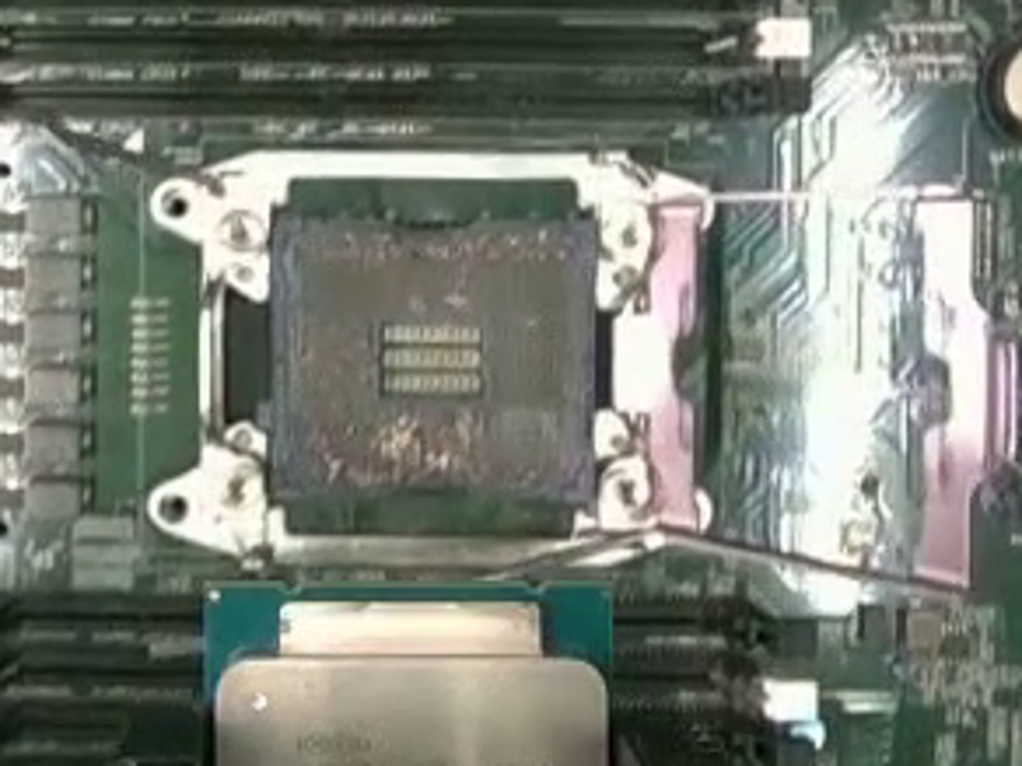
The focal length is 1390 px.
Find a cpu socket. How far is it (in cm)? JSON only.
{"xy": [446, 337], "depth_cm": 25.3}
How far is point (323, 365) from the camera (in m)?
0.254
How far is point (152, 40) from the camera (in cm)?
25.6
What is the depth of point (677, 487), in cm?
24.8
